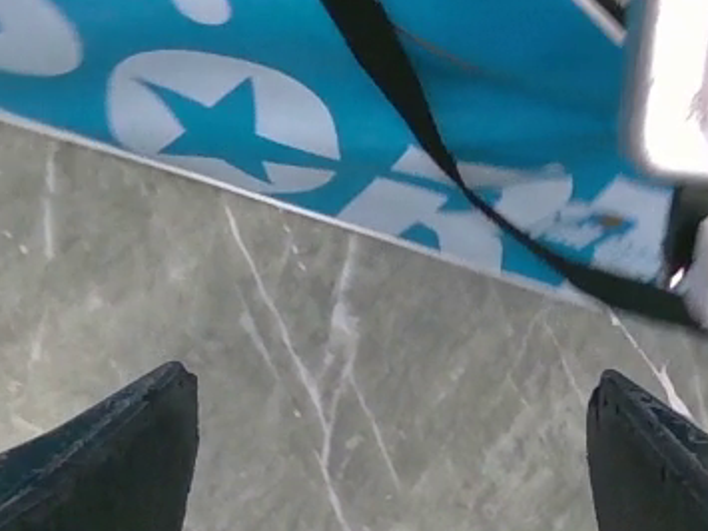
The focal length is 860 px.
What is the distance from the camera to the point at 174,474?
0.442 ft

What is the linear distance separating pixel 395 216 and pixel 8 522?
0.302 meters

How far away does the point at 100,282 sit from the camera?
0.384 meters

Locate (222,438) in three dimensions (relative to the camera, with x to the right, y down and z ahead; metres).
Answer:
(-0.057, 0.076, 0.386)

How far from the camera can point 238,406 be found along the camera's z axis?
1.278ft

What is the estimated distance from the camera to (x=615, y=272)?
38.7cm

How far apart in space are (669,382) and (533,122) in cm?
22.0

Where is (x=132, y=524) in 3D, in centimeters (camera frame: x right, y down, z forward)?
(-2.9, 3.5, 11.7)

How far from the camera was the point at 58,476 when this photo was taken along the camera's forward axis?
9.6 centimetres

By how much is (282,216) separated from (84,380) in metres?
0.112

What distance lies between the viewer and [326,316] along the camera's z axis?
405mm

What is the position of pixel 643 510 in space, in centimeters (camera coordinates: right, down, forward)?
(3.7, 3.1, 10.7)

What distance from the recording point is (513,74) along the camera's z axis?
0.260 m

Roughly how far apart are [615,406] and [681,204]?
3.9cm

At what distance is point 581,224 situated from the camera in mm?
357

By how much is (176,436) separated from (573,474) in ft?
1.068

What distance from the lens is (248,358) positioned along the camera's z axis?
394 mm
